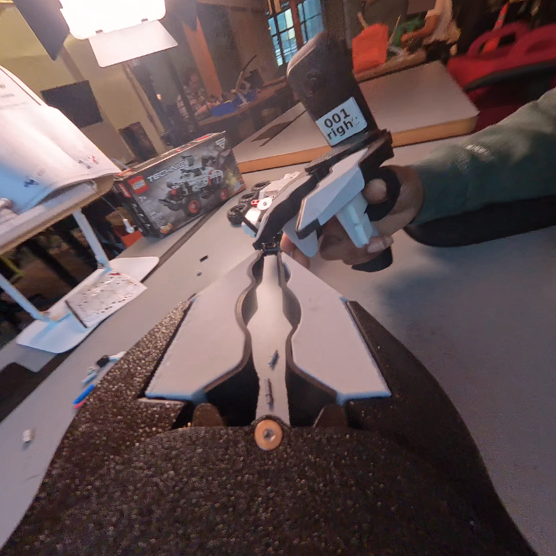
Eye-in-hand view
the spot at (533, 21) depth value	120.4 in
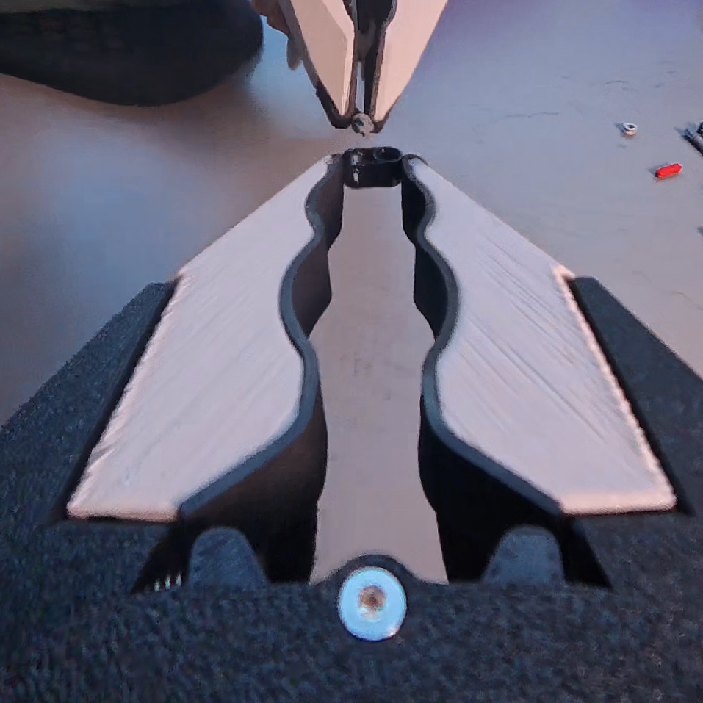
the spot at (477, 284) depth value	3.7 in
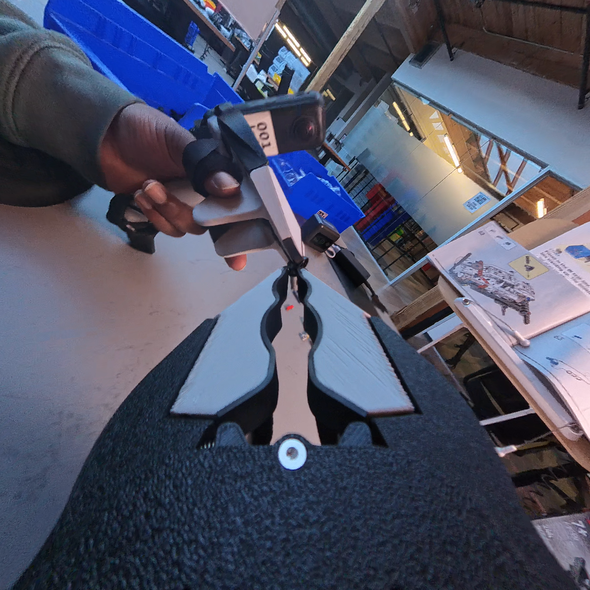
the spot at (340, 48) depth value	174.0 in
